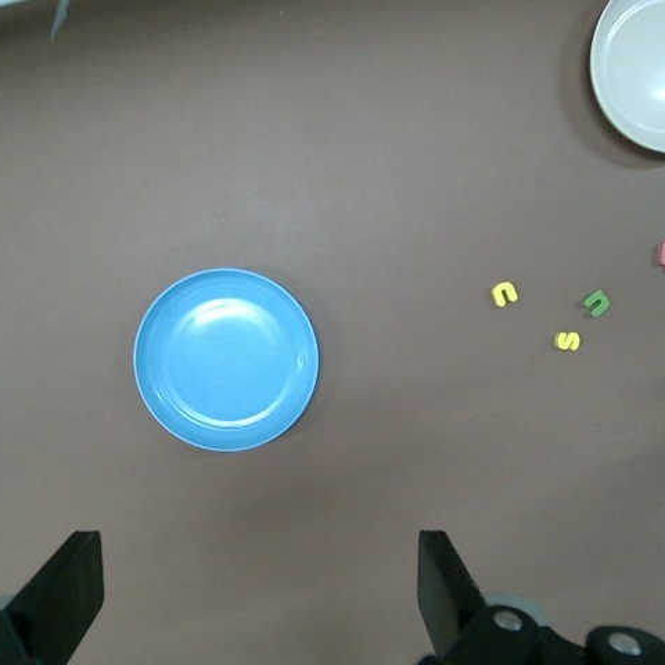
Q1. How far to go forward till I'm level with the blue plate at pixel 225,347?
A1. Estimated 43.0 centimetres.

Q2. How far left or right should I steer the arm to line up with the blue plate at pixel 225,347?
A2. 6.7 centimetres to the left or so.

